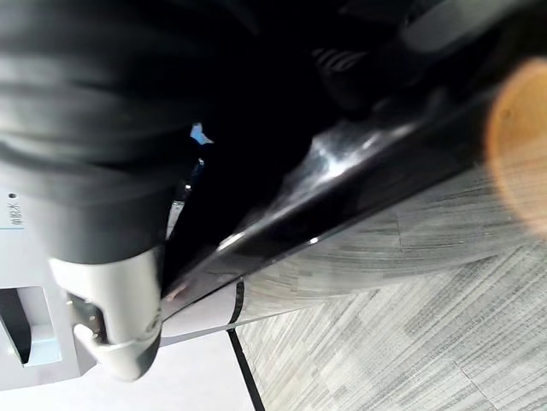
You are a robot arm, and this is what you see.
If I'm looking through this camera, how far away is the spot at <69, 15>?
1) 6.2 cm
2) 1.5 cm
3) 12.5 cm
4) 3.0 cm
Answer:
1)
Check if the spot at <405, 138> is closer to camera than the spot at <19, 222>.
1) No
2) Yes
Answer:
2)
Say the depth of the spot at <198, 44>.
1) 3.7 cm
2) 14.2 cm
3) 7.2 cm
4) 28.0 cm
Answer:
3)
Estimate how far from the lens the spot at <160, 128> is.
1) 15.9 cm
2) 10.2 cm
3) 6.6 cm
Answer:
3)
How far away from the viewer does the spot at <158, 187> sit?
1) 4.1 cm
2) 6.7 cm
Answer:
2)
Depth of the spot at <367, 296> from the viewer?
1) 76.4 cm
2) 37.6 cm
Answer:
1)
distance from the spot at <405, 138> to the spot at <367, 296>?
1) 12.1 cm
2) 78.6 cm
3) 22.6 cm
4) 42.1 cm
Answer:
2)
